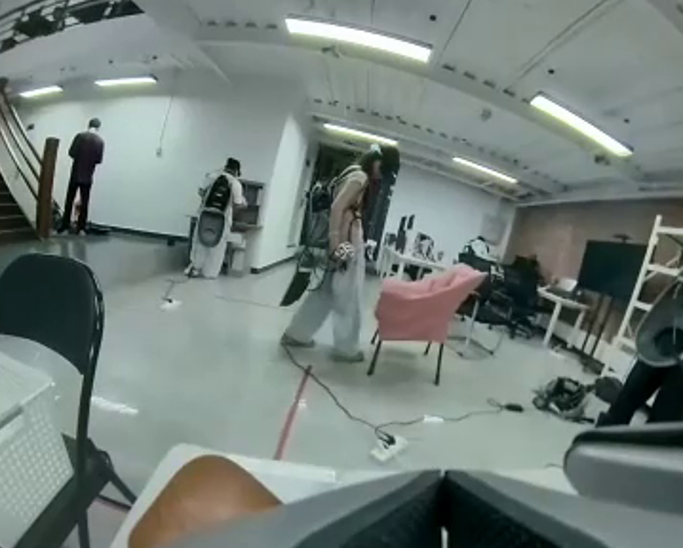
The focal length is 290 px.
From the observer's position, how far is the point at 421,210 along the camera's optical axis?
5144mm

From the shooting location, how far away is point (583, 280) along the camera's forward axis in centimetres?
304.9

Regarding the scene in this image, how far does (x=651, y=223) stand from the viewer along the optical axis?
2312mm

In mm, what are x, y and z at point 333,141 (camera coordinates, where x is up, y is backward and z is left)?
(2591, -5722, 239)

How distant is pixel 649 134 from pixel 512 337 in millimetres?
3040

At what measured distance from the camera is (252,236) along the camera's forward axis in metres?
4.285

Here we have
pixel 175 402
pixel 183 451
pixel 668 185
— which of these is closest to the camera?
pixel 183 451

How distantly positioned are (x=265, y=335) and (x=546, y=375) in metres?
2.602

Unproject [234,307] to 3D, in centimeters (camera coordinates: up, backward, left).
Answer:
(-29.4, -284.6, 102.9)

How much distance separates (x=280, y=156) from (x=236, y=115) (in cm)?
89.8

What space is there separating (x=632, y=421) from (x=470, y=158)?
4624 mm

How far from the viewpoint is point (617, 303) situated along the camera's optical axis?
2.512 meters

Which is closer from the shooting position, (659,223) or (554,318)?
(659,223)

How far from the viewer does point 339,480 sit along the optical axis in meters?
0.512

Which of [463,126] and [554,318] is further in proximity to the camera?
[463,126]

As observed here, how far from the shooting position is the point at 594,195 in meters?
3.476

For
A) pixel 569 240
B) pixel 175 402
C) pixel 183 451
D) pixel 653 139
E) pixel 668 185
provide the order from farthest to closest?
pixel 569 240 → pixel 668 185 → pixel 653 139 → pixel 175 402 → pixel 183 451

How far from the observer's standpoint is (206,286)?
3404 mm

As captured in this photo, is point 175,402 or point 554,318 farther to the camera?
point 554,318

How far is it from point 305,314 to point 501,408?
60.42 inches

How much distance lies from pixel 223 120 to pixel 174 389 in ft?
13.105

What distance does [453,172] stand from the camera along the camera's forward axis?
492.2 cm

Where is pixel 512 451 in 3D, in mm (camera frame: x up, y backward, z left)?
(-920, -1109, -839)
